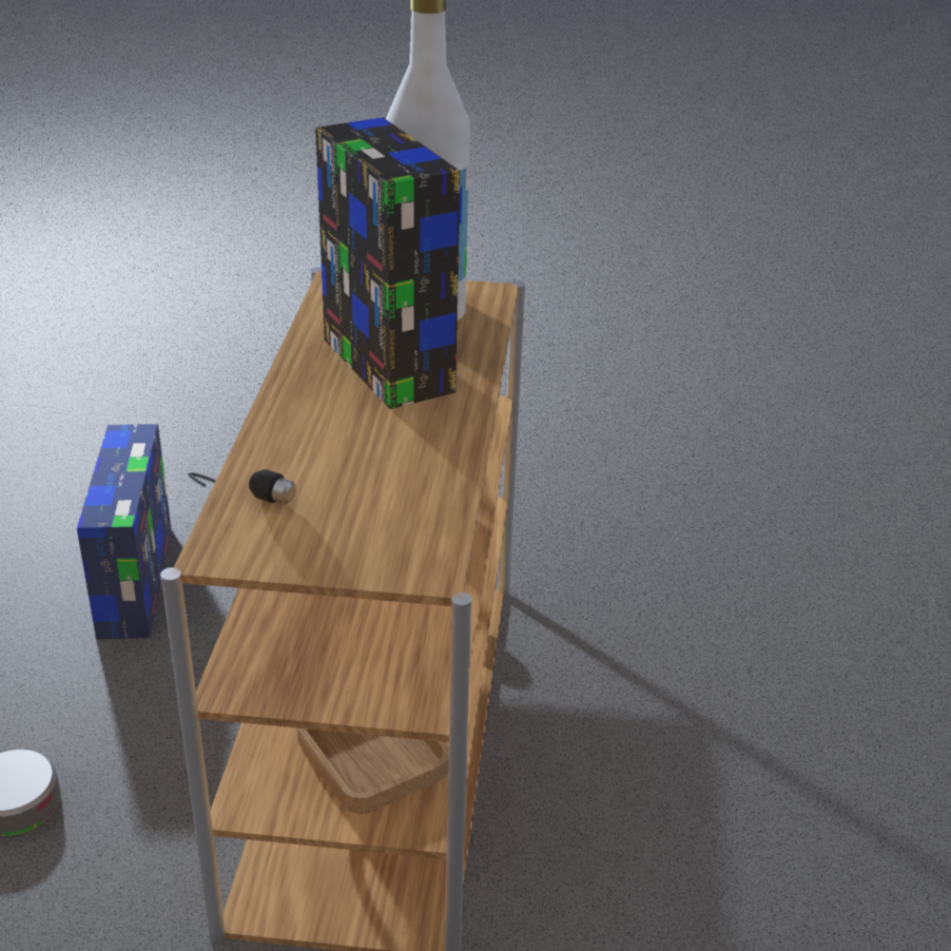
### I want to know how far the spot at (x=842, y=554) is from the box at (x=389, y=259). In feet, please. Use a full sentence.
The distance of the spot at (x=842, y=554) from the box at (x=389, y=259) is about 2.8 feet.

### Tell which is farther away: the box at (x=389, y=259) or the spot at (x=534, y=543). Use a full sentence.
Between the box at (x=389, y=259) and the spot at (x=534, y=543), the object deeper in the scene is the spot at (x=534, y=543).

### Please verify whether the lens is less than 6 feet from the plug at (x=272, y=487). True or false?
true

